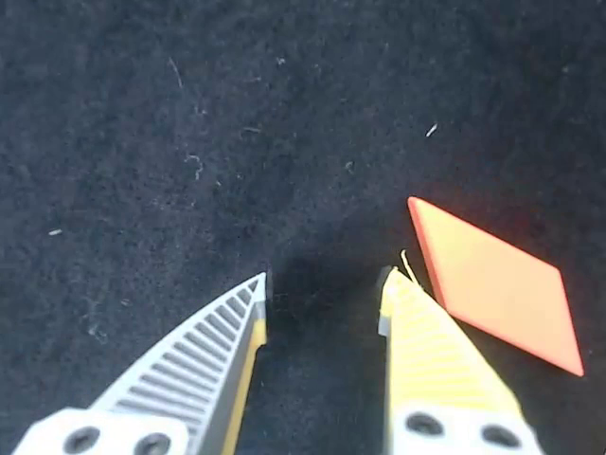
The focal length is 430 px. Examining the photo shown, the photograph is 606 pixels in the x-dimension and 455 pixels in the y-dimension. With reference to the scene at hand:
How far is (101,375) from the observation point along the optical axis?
13.2 cm

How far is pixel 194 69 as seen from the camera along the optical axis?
117 mm

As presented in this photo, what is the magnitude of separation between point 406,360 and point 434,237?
0.042 m

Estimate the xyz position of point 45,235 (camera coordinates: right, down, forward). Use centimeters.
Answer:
(-7.2, 0.4, 12.6)

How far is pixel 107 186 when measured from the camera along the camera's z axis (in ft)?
0.402

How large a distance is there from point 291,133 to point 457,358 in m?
0.071

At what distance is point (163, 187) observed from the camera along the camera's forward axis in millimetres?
122

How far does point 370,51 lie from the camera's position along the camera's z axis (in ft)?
0.390

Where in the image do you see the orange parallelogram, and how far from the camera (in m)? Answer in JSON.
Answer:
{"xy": [497, 285], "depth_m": 0.123}

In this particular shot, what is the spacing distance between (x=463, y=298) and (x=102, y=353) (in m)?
0.107

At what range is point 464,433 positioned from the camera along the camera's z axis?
72 millimetres

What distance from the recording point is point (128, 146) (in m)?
0.121

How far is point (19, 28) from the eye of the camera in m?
0.116

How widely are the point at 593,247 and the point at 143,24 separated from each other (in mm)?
144

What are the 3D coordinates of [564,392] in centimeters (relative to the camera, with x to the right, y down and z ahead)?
(8.7, 5.4, 13.7)

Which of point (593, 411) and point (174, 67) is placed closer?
point (174, 67)
